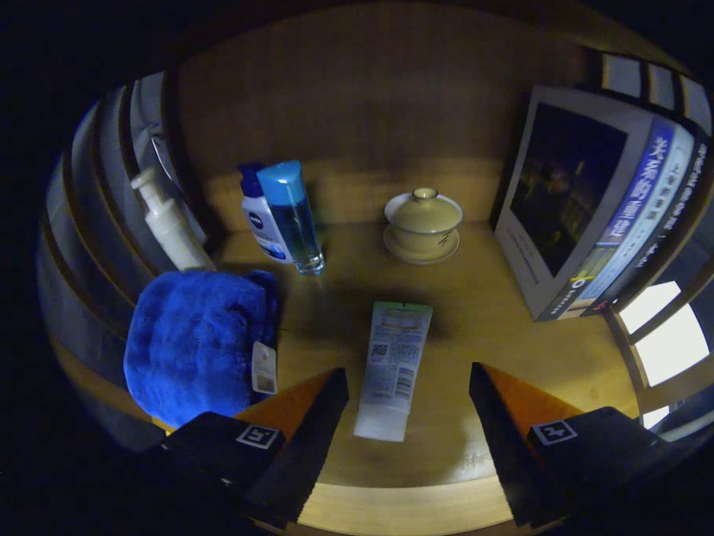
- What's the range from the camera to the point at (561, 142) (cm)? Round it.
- Around 14 centimetres.
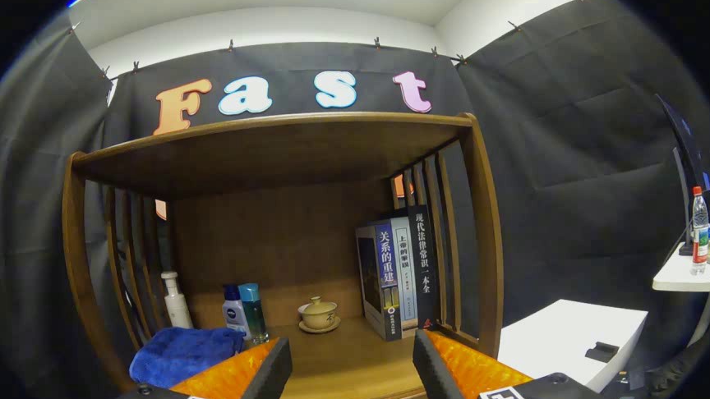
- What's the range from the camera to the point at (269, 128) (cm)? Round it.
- Around 33 centimetres.
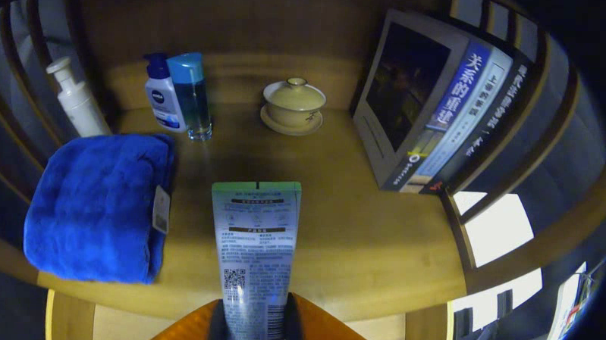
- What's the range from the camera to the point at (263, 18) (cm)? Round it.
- Around 27 centimetres.
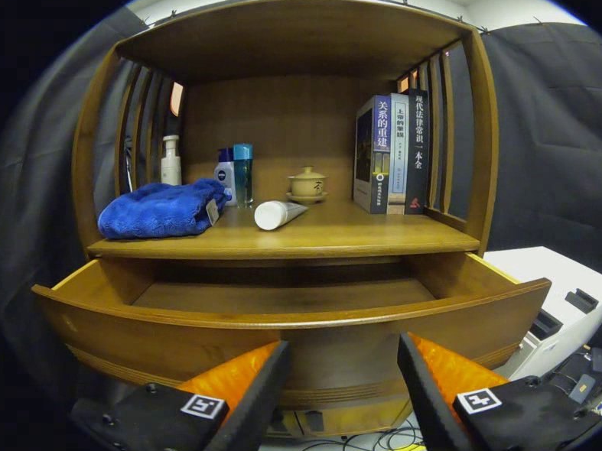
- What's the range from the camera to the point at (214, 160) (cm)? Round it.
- Around 57 centimetres.
